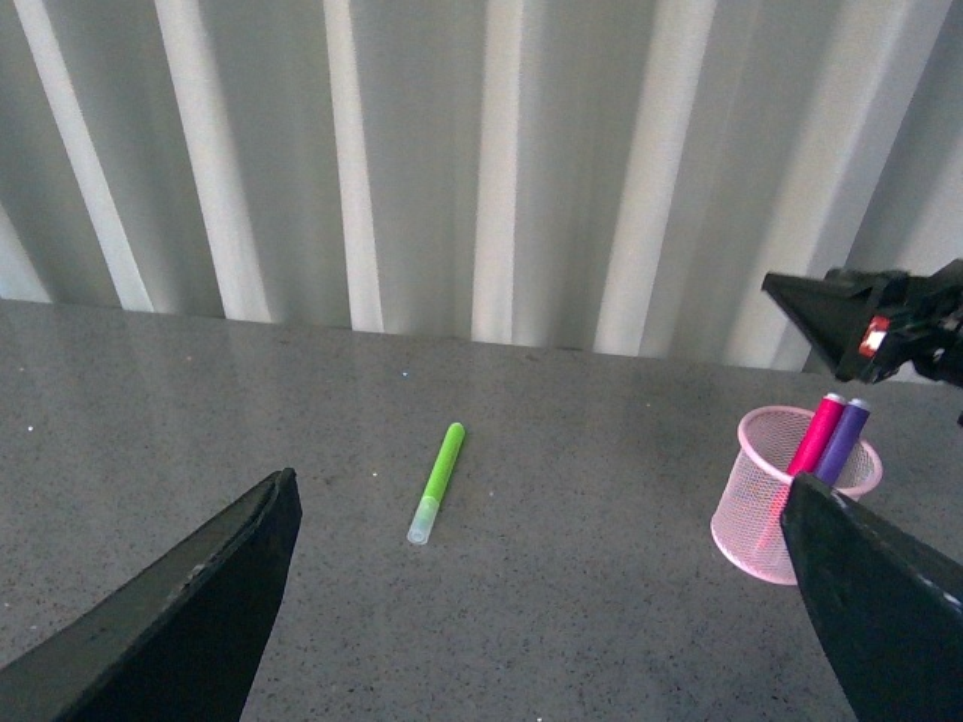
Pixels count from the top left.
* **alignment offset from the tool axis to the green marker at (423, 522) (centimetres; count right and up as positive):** -5.1, -25.3
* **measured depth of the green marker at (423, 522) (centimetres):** 44.7
